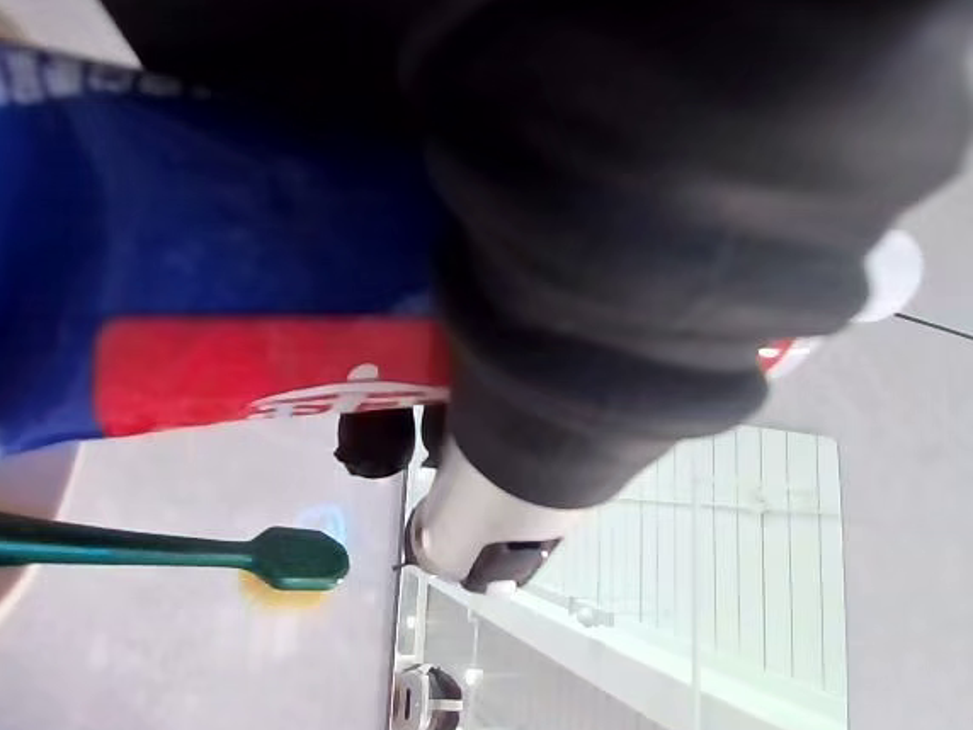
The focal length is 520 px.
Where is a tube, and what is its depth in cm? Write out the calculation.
Position in the image: (174, 245)
Opposite edges: (165, 82), (165, 429)
Size in the image = 429 - 82 = 347 px
Real size ≈ 4.9 cm
Depth = focal length × real size / size in the image = 520 × 4.9 / 347 = 7.3 cm
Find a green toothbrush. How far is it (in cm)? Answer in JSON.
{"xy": [104, 548], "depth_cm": 10.5}
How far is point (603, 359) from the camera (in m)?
0.064
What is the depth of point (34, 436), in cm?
7.1
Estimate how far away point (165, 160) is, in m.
0.067
